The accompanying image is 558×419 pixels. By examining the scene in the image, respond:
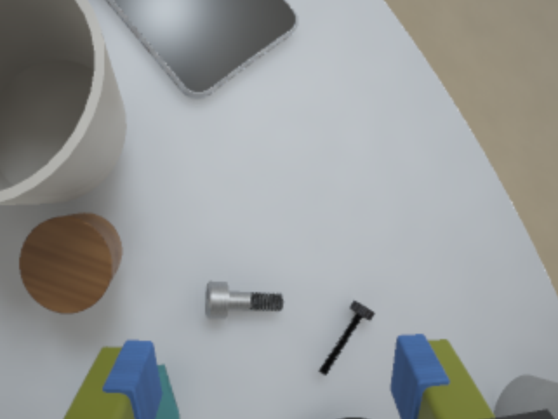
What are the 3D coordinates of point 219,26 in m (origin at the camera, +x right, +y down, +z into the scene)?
(-0.031, -0.095, 0.228)

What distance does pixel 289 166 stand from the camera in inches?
9.76

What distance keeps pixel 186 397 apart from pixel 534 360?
25.2 cm

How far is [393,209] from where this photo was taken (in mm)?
265

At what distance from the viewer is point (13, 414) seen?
0.688 feet

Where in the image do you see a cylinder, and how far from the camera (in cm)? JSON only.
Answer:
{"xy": [70, 261], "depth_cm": 16.7}

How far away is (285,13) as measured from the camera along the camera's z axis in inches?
9.34

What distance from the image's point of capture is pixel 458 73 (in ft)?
2.39

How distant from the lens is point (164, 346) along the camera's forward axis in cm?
23.2

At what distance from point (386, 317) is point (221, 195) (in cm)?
12.0

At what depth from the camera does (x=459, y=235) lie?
0.28 m

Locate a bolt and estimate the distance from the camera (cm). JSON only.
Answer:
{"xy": [237, 301], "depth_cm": 22.8}

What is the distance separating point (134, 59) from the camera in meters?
0.23

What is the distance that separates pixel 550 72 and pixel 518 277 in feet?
1.35

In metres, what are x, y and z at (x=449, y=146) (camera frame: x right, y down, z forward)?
(0.105, -0.040, 0.274)
